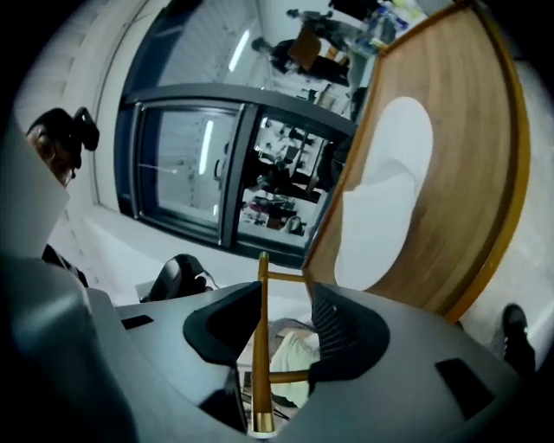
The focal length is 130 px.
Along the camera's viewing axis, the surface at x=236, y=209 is 77.8 centimeters out.
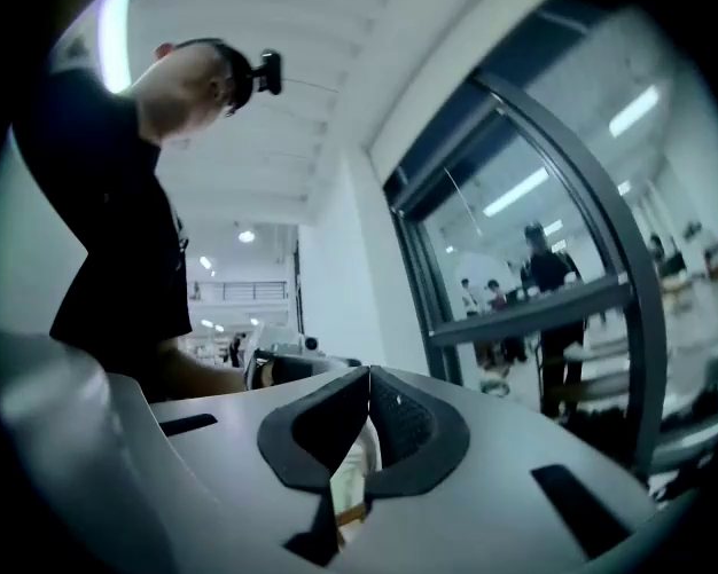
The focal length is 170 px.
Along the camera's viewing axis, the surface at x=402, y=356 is 78.1 centimeters out.
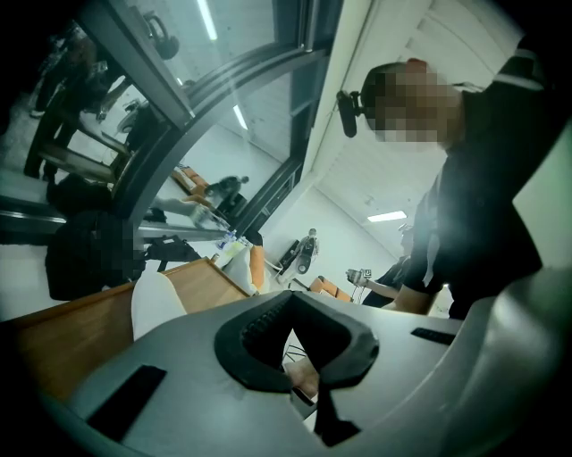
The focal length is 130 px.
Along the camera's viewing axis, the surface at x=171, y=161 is 41.7 centimeters out.
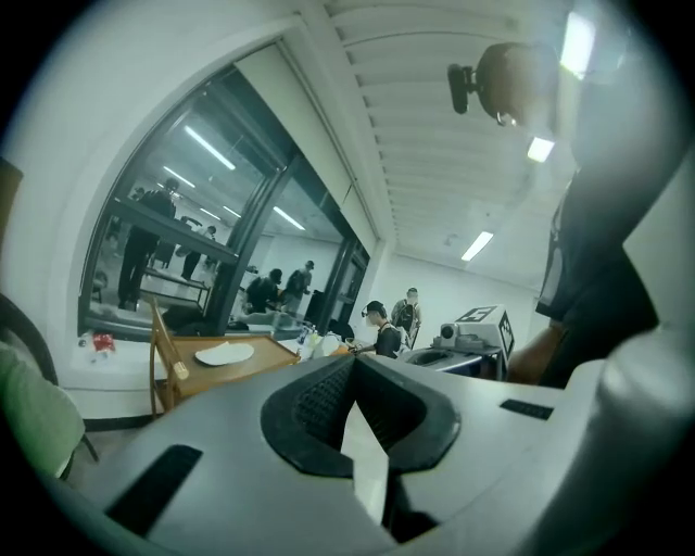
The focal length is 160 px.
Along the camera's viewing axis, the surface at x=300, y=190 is 175.8 centimeters out.
